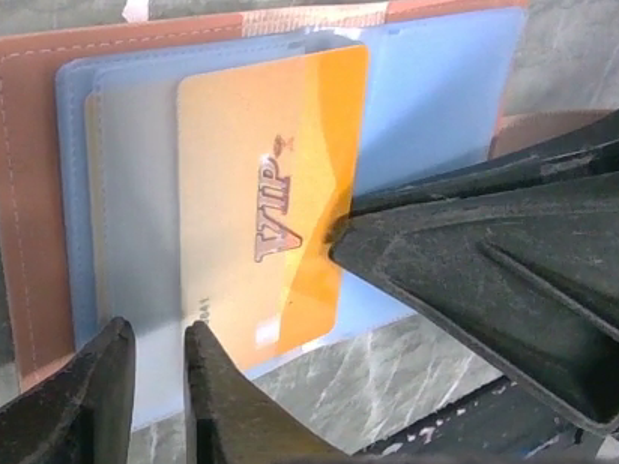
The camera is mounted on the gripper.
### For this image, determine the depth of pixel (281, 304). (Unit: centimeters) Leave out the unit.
17.6

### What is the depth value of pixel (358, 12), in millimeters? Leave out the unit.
163

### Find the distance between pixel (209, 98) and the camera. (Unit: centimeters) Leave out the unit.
13.5

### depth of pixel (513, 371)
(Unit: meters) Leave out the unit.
0.176

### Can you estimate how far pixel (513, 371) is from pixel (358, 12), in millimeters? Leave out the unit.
98

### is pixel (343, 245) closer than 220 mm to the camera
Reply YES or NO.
YES

